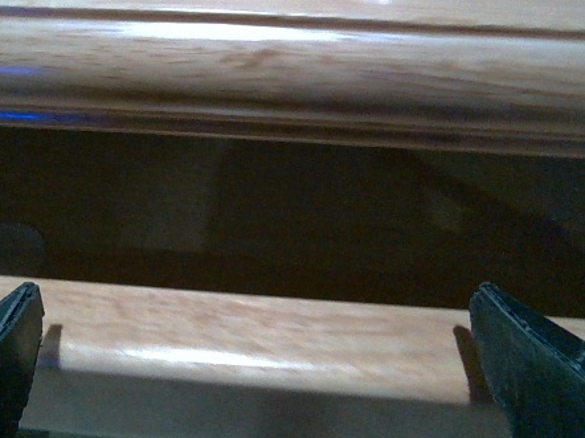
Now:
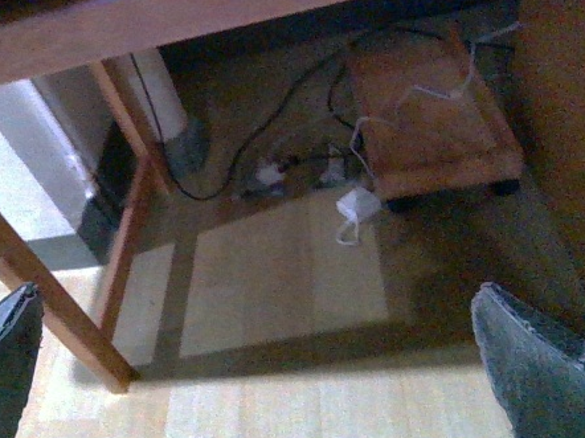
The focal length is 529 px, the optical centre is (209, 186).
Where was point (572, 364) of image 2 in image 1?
on the gripper
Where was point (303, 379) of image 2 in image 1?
out of view
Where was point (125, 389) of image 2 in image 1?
out of view
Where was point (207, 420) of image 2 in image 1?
out of view
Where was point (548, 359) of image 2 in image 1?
on the gripper
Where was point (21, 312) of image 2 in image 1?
on the gripper
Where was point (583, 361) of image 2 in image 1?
on the gripper
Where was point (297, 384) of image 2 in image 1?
out of view
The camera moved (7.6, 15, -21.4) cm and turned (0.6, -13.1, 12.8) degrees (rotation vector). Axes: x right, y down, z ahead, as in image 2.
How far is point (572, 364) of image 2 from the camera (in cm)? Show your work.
Match in image 1: it moves with the camera, so can't triangulate
Depth by eye ≈ 7.6 cm
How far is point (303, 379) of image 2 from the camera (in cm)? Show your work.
Match in image 1: out of view, so can't triangulate
Depth by eye ≈ 85.0 cm
